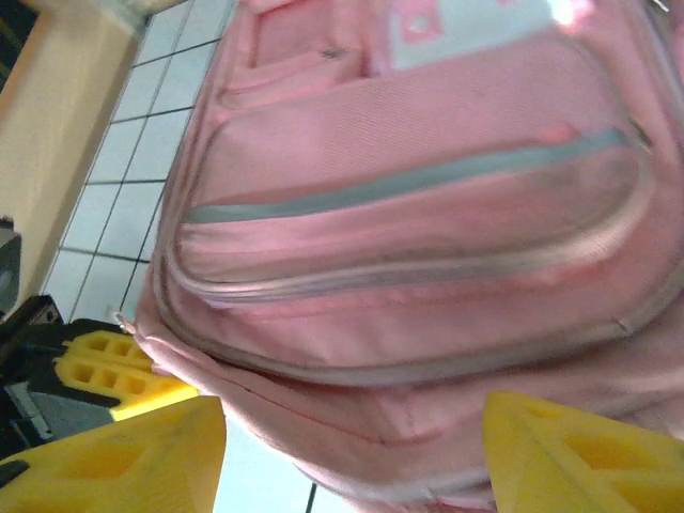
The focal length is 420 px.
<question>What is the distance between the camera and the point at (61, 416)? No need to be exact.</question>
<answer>Looking through the camera, the point at (61, 416) is about 19 cm away.</answer>
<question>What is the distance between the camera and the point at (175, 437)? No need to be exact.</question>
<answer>Looking through the camera, the point at (175, 437) is about 7 cm away.</answer>
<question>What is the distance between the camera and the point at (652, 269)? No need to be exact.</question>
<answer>Looking through the camera, the point at (652, 269) is about 17 cm away.</answer>
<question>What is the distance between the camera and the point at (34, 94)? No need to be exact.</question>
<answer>Looking through the camera, the point at (34, 94) is about 62 cm away.</answer>
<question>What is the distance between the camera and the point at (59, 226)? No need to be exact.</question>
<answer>Looking through the camera, the point at (59, 226) is about 62 cm away.</answer>
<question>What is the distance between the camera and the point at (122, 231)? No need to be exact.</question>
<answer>Looking through the camera, the point at (122, 231) is about 52 cm away.</answer>
